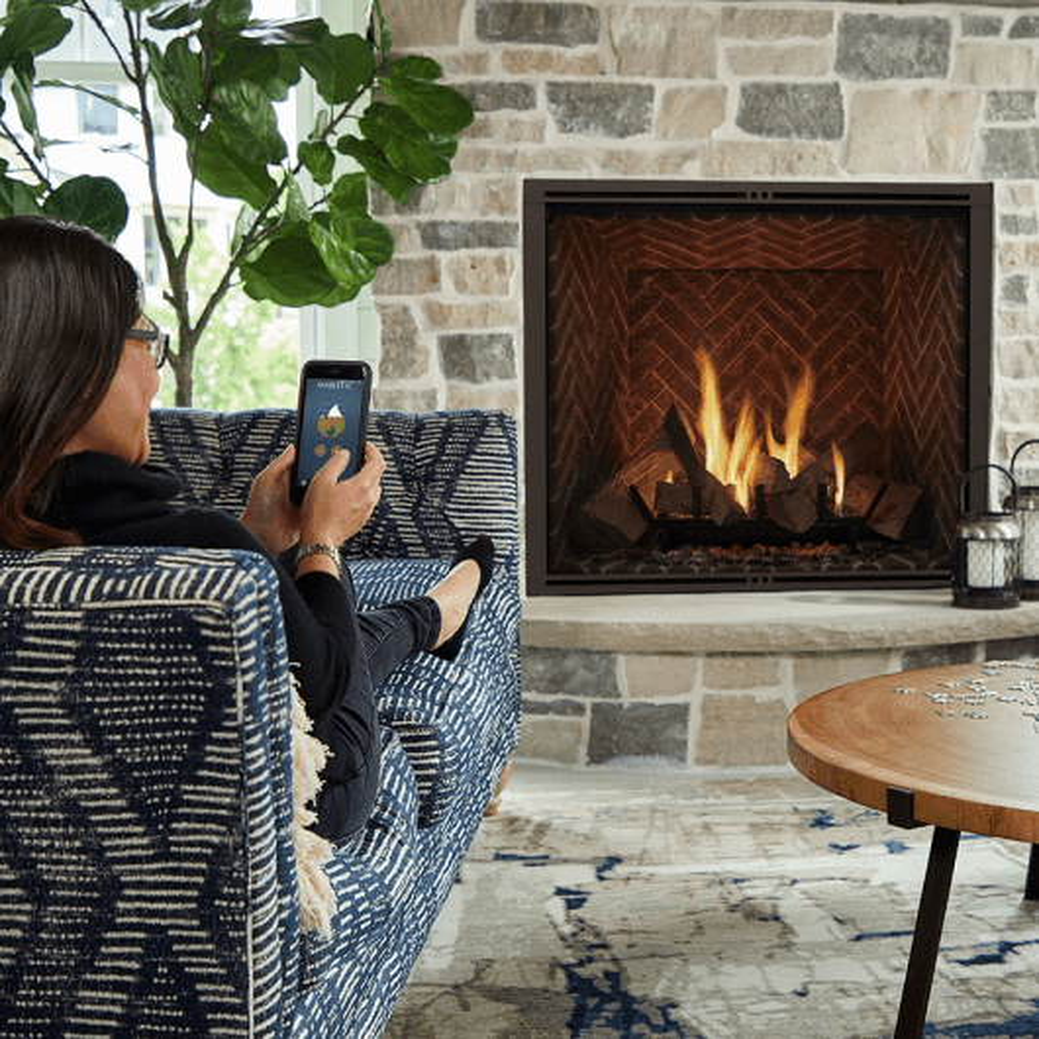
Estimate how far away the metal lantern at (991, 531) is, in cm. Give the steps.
Edge pixels: (987, 463), (985, 608)
Real size ≈ 33.3 cm
Size in pixels = √((987 - 985)² + (608 - 463)²) = 145 px
Focal length ≈ 1240 px
Distance = focal length × real size / size in pixels = 1240 × 33.3 / 145 = 284.8 cm
